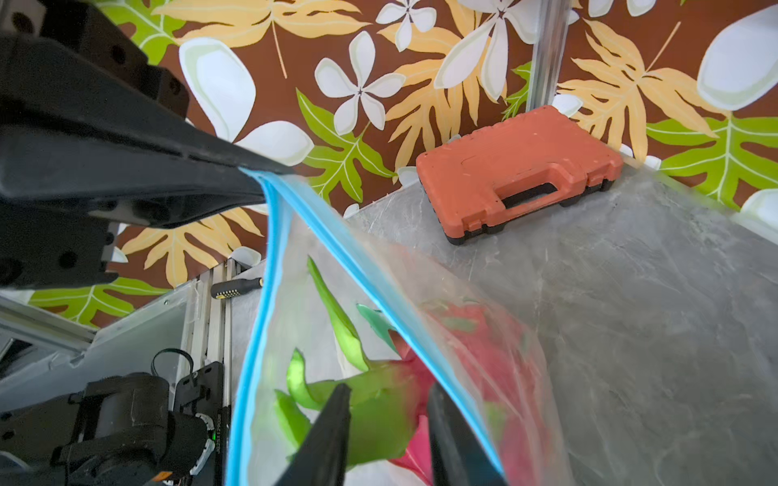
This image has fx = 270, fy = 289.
| gripper lateral delta to the orange case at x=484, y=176 | 15.3 cm to the right |
| the orange case along-axis offset from the jaw tips | 37.4 cm |
